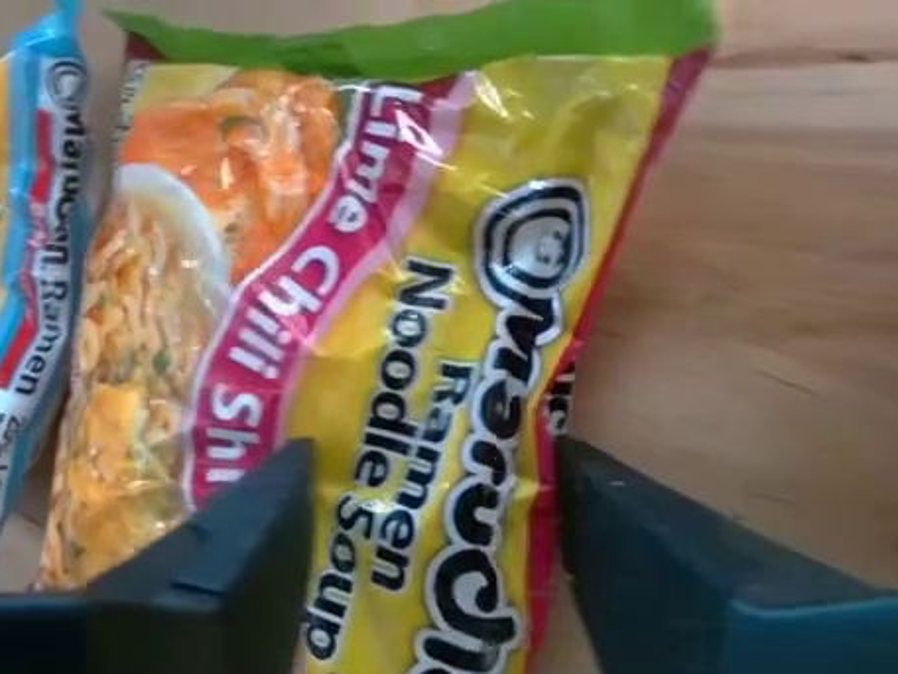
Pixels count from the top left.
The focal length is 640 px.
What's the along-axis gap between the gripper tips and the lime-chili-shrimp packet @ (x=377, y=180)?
0.5cm.

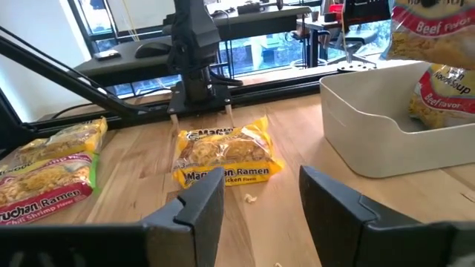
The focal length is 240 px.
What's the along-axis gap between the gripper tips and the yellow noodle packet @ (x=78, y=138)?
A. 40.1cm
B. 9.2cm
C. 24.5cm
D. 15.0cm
C.

